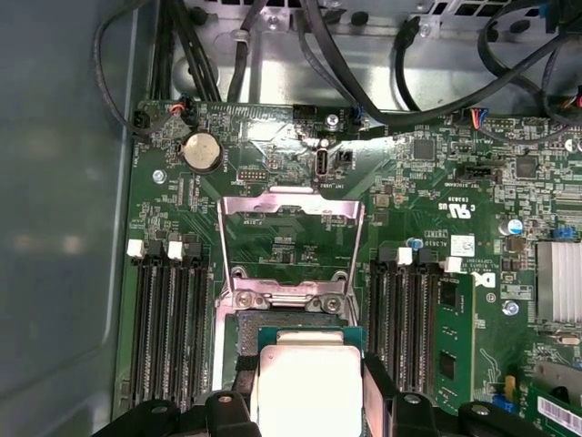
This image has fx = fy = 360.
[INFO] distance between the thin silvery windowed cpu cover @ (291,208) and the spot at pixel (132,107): 4 in
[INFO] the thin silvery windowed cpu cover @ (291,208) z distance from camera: 8 in
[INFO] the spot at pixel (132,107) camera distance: 8 in
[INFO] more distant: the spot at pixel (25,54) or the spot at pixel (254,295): The spot at pixel (254,295)
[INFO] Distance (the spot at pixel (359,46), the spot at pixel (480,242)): 5 in
